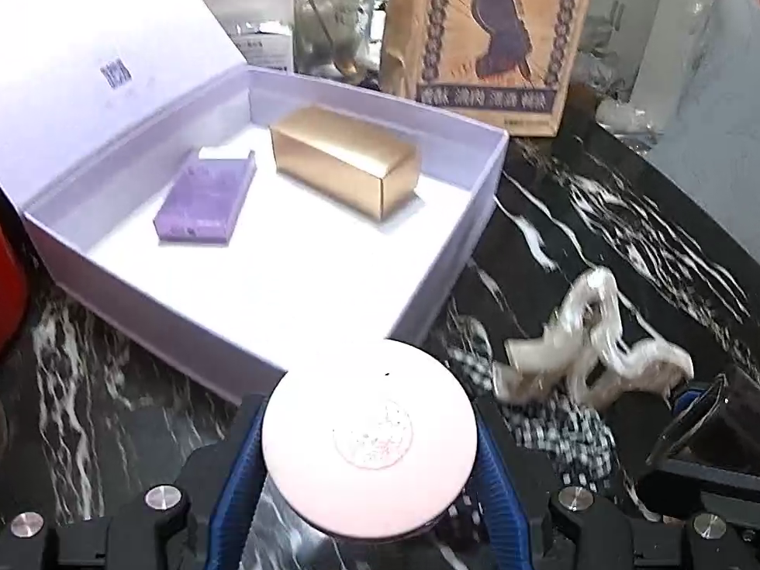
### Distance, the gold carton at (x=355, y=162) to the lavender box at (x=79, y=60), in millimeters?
approx 205 mm

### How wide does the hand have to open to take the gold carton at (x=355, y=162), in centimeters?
Best guess: 5.7 cm.

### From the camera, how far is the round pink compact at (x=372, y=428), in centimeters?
Maybe 10.4 cm.

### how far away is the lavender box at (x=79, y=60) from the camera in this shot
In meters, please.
Around 0.255 m.

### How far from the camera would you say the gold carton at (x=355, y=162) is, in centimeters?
Looks like 29.0 cm.

